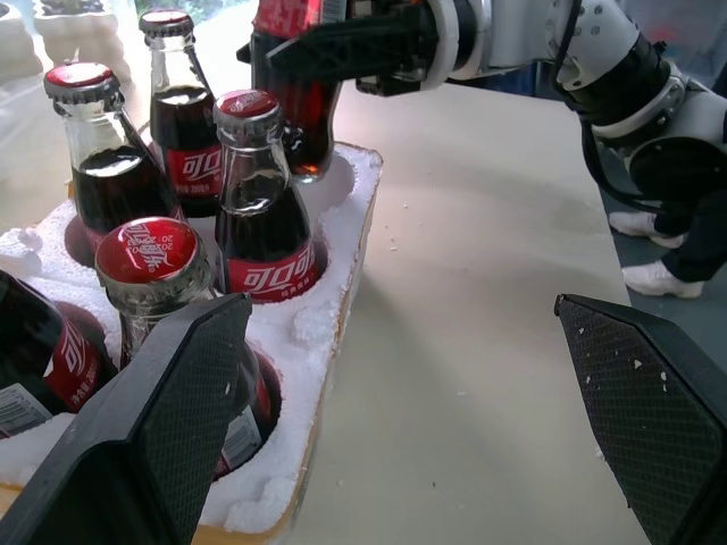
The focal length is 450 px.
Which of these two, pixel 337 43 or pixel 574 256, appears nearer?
pixel 337 43

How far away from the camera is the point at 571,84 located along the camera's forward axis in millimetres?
309

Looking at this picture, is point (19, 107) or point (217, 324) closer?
point (217, 324)

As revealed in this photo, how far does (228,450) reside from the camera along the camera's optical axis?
16.2 centimetres

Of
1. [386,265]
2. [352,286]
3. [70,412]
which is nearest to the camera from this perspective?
[70,412]

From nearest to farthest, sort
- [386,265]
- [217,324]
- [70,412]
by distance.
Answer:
[217,324] → [70,412] → [386,265]

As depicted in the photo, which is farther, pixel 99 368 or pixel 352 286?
pixel 352 286

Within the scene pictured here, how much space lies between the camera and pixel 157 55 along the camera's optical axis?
244mm

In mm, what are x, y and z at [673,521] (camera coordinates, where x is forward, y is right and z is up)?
(64, 45, -36)

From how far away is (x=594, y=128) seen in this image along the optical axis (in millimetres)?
337

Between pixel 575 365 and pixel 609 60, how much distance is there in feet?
0.912

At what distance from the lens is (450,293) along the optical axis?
35.6cm

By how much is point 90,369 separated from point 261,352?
6.9 cm

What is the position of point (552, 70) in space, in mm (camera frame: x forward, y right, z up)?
(297, 127, 138)

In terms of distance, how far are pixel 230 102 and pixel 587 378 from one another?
0.532 ft

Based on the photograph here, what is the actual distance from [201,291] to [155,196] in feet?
0.371

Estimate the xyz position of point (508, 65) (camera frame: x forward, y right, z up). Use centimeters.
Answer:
(28.4, 9.3, 13.5)

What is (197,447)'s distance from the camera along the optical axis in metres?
0.072

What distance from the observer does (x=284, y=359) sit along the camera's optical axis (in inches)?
7.71

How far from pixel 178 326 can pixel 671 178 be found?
0.374 meters

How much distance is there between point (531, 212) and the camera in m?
0.443

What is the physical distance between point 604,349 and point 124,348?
0.484 ft

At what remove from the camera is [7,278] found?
0.154m
